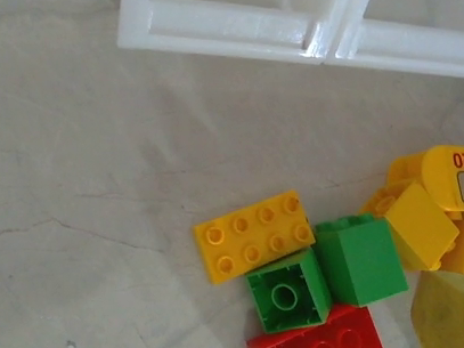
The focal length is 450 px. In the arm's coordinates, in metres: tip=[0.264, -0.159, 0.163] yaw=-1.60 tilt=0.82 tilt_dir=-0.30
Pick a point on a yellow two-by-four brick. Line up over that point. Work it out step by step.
Yellow two-by-four brick: pixel (244, 240)
Where the gripper would land: (105, 287)
Gap right in the image ~ 0.070 m
Gap up in the image ~ 0.023 m
Image right, in the arm's axes = (cos(yaw), sin(yaw)) = (cos(-1.60), sin(-1.60)) = (-0.029, -1.000)
Image up, in the arm's axes = (-sin(yaw), cos(yaw)) = (1.000, -0.029)
Move = gap right * image right + gap up * image up = 0.070 * (-0.029, -1.000) + 0.023 * (1.000, -0.029) = (0.021, -0.071) m
Goal = tip + move = (0.264, -0.159) + (0.021, -0.071) = (0.285, -0.230) m
Length of the move = sqrt(0.021**2 + (-0.071)**2) = 0.074 m
Lined up before the move (within 0.02 m)? 0.074 >= 0.02, so no
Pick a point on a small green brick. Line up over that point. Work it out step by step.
Small green brick: pixel (293, 298)
Where the gripper would land: (105, 287)
Gap right in the image ~ 0.094 m
Gap up in the image ~ -0.006 m
Image right, in the arm's axes = (cos(yaw), sin(yaw)) = (cos(-1.60), sin(-1.60)) = (-0.029, -1.000)
Image up, in the arm's axes = (-sin(yaw), cos(yaw)) = (1.000, -0.029)
Move = gap right * image right + gap up * image up = 0.094 * (-0.029, -1.000) + (-0.006) * (1.000, -0.029) = (-0.009, -0.094) m
Goal = tip + move = (0.264, -0.159) + (-0.009, -0.094) = (0.255, -0.253) m
Length of the move = sqrt((-0.009)**2 + (-0.094)**2) = 0.094 m
Lined up before the move (within 0.02 m)? 0.094 >= 0.02, so no
